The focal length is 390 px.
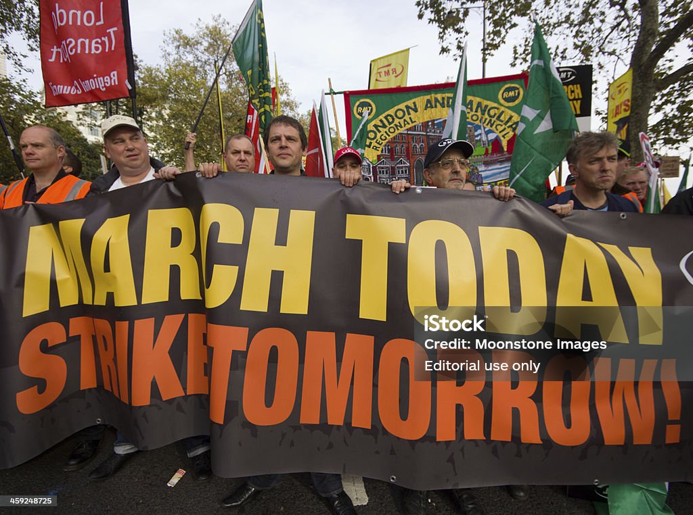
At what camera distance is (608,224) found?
196 centimetres

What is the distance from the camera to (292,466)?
6.20ft

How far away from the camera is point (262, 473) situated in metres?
1.87

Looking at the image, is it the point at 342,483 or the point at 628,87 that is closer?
the point at 342,483

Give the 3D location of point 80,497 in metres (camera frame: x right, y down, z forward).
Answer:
(-1.49, 1.34, 2.17)

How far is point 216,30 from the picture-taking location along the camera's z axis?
23.6m

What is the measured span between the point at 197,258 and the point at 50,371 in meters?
1.06

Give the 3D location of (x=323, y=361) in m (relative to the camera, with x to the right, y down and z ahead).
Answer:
(-0.11, 0.51, 1.90)

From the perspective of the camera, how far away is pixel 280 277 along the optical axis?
1.92 meters

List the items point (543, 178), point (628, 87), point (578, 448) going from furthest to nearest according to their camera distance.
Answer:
point (628, 87) → point (543, 178) → point (578, 448)

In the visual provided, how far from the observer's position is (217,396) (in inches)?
73.0

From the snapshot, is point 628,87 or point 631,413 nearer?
point 631,413

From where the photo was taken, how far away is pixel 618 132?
6.21 m

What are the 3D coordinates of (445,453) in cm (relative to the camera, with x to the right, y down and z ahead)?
(47, 93, 184)

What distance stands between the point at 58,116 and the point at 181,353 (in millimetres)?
17903

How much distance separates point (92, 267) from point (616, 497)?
3.00 meters

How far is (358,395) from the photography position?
1.89 metres

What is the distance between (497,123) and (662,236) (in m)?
3.48

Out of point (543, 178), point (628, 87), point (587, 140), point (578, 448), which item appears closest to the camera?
point (578, 448)

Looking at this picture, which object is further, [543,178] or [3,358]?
[543,178]

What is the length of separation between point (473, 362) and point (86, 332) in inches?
83.4

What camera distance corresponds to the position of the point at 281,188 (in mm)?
1990

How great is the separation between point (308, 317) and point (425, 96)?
4.30 meters
